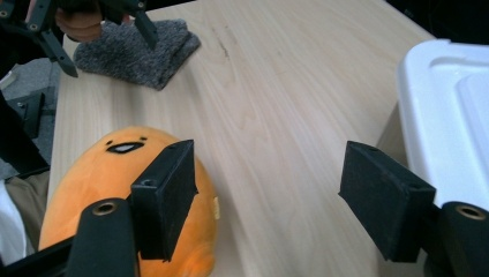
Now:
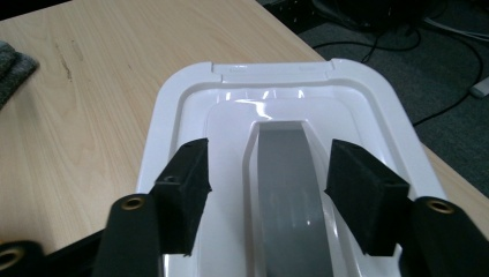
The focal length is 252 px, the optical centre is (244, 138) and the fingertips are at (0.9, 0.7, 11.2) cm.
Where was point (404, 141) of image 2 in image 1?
out of view
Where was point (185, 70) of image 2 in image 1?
[423, 44]
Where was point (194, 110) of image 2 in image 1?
[438, 80]
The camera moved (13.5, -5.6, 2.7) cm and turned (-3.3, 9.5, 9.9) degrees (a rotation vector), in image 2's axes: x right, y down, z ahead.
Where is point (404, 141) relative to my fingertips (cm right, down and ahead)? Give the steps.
In image 1: out of view, so can't triangulate
Depth ~ 15.9 cm
Right of the camera = (x - centre x) * depth / focal length = (404 - 244) * 15.9 / 252 = 10.1 cm
Down from the camera = (y - centre y) * depth / focal length = (141 - 138) * 15.9 / 252 = 0.2 cm
Offset = (right, down, depth) - fingertips = (10.1, 0.2, 15.9) - (0.9, 0.7, 11.2) = (9.2, -0.5, 4.7) cm
Between the fingers? no
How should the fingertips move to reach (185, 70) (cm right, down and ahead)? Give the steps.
In image 1: (423, 44)
Lens distortion: small
Corrected for the turn = (423, 44) rotated by (3.3, -9.5, -9.9) degrees = (352, 12)
Shift in x = 352 - 185 = 167 px
Pixels from centre = 352 - 244 = 108 px
Depth = (focal length * move right - pixels from centre * move ahead) / shift = (252 * 13.5 - 108 * 2.7) / 167 = (3402 - 291.6) / 167 = 3110.4 / 167 = 18.6 cm
Right of the camera = (x - centre x) * depth / focal length = (185 - 244) * 18.6 / 252 = -4.4 cm
Down from the camera = (y - centre y) * depth / focal length = (70 - 138) * 18.6 / 252 = -5.0 cm
Offset = (right, down, depth) - fingertips = (-4.4, -5.0, 18.6) - (0.9, 0.7, 11.2) = (-5.3, -5.7, 7.4) cm
Between the fingers? no
